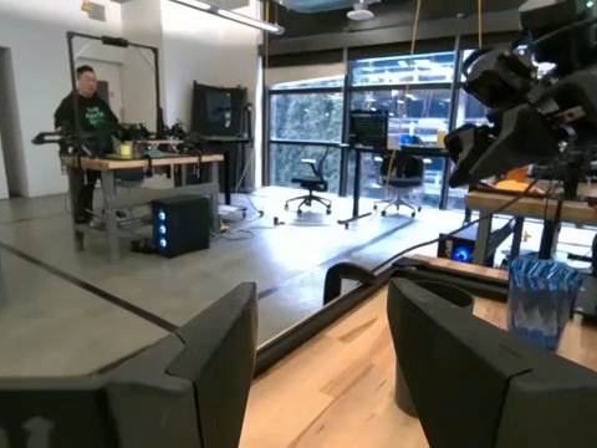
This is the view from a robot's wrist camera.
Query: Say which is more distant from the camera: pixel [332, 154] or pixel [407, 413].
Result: Pixel [332, 154].
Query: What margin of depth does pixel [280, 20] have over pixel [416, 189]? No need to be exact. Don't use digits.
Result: Eighty-one centimetres.
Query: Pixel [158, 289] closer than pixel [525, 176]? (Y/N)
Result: N.
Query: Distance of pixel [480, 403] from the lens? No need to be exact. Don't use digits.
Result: Six centimetres.
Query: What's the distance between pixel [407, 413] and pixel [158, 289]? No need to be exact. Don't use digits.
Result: Two hundred fifty-nine centimetres.
